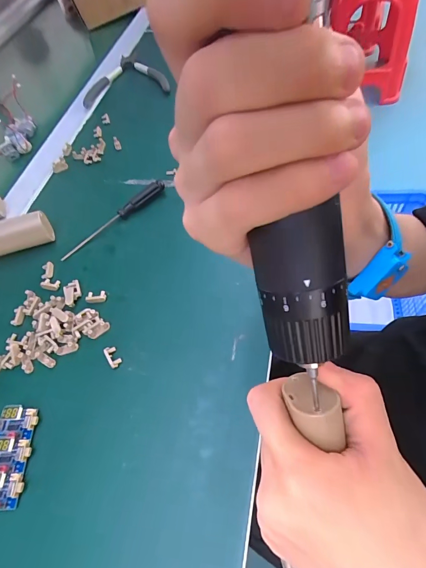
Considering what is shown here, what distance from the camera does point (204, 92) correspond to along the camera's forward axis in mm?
91

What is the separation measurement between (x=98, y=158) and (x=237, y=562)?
1.378ft

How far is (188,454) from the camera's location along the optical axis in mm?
228

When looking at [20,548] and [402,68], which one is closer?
[20,548]

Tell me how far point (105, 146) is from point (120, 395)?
0.32 metres

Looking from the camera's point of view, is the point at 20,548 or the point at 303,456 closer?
the point at 303,456

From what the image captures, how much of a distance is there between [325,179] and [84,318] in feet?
0.82

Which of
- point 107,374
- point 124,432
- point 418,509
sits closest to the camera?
point 418,509

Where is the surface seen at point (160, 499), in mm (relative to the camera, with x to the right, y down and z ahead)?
(-36, 147, 220)

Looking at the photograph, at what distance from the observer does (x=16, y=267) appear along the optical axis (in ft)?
1.08

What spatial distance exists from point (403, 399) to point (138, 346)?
0.867 ft

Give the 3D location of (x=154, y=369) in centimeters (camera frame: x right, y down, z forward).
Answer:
(-4.8, 7.0, 26.5)

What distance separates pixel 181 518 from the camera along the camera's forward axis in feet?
0.70

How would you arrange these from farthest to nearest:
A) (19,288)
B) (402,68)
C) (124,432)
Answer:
1. (402,68)
2. (19,288)
3. (124,432)

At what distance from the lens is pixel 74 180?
398 millimetres

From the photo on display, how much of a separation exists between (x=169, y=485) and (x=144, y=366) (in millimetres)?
88

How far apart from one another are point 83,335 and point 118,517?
0.14 meters

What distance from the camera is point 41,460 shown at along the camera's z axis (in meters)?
0.24

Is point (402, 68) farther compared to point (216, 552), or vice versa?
point (402, 68)

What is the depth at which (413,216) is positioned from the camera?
0.29 meters

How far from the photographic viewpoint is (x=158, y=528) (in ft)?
0.70

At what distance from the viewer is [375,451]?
151 millimetres

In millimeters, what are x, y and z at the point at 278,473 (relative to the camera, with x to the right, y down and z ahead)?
(30, 86, 146)
